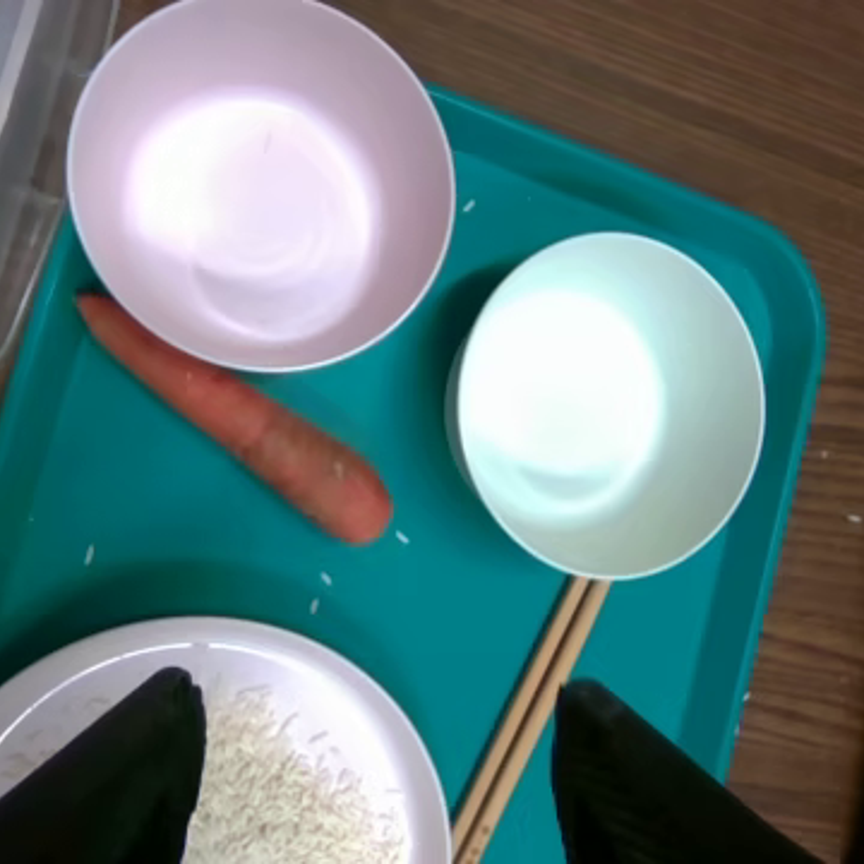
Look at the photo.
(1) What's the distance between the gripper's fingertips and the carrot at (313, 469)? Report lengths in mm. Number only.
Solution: 172
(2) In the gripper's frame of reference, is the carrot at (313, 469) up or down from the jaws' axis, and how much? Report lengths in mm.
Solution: down: 55
